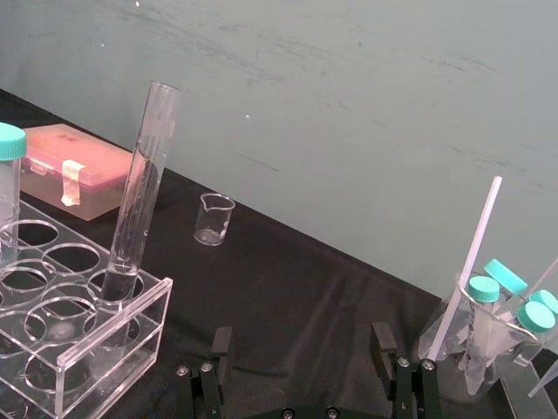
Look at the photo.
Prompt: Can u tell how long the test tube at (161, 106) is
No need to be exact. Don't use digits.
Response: thirteen centimetres

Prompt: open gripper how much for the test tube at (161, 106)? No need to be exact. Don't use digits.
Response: two centimetres

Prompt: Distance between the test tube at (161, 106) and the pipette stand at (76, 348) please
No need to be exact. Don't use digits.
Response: thirteen centimetres

